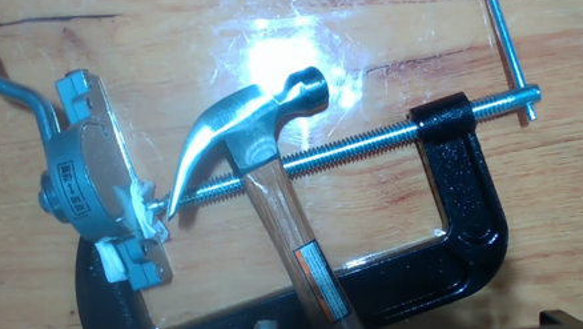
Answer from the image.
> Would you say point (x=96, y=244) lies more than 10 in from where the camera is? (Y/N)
Y
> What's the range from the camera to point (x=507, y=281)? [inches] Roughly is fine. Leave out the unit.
17
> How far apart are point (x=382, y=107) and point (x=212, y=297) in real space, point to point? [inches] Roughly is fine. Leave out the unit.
7
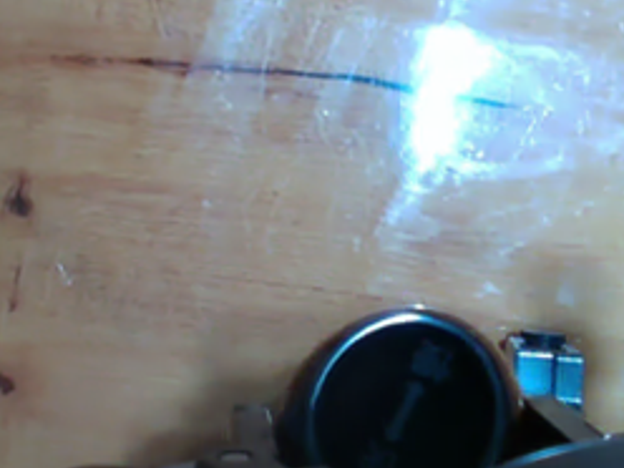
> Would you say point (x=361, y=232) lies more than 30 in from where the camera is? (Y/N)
N
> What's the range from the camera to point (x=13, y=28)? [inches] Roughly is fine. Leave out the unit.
18
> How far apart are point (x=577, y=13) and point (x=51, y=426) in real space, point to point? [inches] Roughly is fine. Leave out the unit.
10
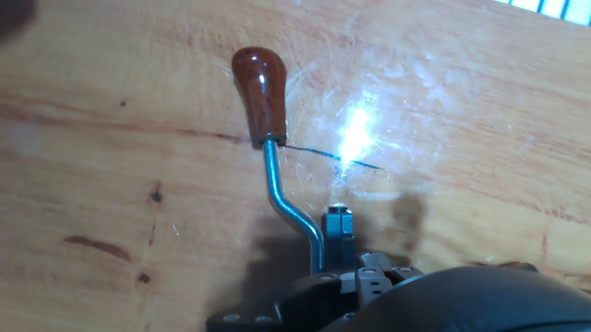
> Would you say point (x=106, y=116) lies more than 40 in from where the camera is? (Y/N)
N
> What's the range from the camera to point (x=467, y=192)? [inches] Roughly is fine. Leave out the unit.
14
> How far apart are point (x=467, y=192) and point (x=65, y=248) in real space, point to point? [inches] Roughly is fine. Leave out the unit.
14
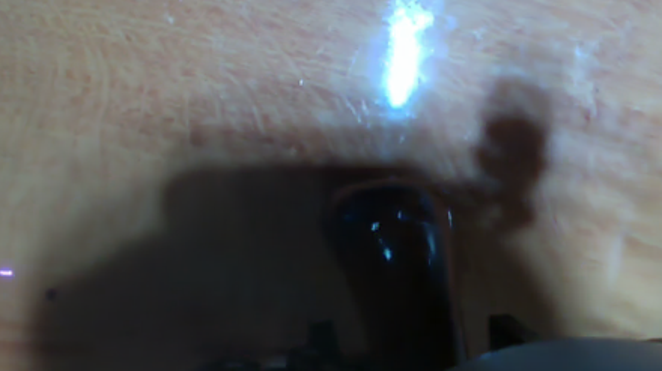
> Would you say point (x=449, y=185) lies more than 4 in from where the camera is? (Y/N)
Y
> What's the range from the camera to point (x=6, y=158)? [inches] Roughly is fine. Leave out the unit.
10
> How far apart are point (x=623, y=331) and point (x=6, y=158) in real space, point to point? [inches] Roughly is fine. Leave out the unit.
9
